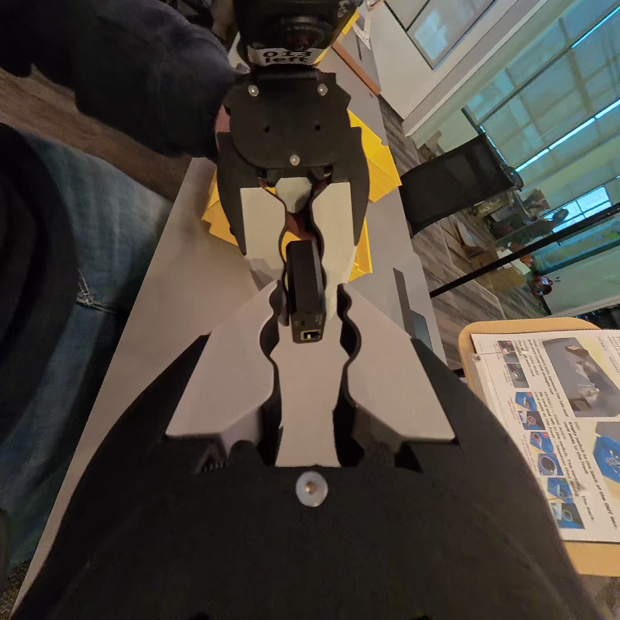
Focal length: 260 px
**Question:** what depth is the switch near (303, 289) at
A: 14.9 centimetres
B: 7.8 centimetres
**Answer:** A

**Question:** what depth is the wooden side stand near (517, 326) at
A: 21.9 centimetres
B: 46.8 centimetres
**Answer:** B

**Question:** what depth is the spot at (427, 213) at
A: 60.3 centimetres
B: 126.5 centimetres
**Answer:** B

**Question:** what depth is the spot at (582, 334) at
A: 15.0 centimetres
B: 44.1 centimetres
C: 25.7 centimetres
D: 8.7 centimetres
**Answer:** B

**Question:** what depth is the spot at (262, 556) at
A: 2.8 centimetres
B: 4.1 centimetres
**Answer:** B

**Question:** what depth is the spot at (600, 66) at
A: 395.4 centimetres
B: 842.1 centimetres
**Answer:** A

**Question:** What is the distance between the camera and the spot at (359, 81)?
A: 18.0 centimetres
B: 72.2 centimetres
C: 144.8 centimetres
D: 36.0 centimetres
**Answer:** C

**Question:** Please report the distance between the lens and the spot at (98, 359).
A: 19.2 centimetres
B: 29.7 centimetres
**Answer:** B

